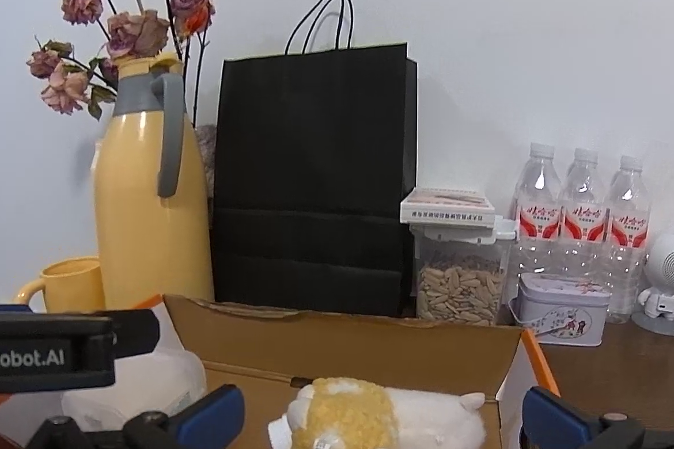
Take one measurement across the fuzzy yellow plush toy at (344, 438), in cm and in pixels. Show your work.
Real size ≈ 5.2 cm
Endpoints: (291, 438), (397, 438)
Size in pixels = 397 - 291 = 106 px
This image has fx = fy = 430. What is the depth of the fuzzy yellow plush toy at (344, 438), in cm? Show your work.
Depth = focal length · real size / size in pixels = 430 · 5.2 / 106 = 21.1 cm
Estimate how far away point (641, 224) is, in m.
0.477
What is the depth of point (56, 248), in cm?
75.6
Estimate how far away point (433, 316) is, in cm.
49.3
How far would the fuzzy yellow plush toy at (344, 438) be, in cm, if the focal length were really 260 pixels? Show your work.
Depth = focal length · real size / size in pixels = 260 · 5.2 / 106 = 12.8 cm
